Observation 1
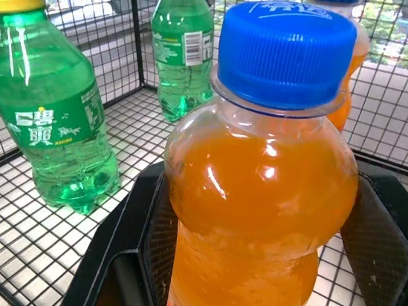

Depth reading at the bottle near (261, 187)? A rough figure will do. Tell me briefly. 3 in from the camera.
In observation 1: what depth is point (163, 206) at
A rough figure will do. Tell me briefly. 3 in from the camera.
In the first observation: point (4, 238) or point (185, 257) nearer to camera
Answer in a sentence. It looks like point (185, 257) is nearer.
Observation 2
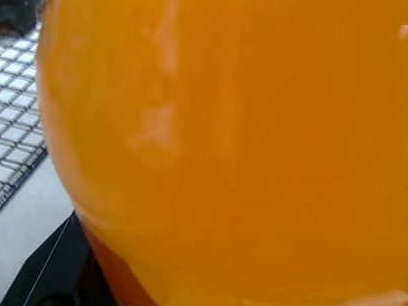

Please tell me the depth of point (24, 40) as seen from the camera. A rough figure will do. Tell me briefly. Roughly 10 in.
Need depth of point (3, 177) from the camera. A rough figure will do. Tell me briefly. Looks like 7 in.
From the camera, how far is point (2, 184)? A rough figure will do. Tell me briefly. Estimated at 7 in.
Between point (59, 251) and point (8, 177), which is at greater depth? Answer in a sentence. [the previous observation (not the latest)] That would be point (8, 177).
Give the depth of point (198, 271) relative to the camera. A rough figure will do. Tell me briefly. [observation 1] Depth: 4 in.
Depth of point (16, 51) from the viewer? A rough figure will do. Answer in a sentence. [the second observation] I'd estimate 10 in.
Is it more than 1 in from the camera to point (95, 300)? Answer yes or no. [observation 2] Yes
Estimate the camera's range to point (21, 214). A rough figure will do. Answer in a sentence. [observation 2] The camera is 7 in from point (21, 214).
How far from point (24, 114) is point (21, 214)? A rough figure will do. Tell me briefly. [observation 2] approx 3 in
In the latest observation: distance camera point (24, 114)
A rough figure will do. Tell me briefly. 9 in.
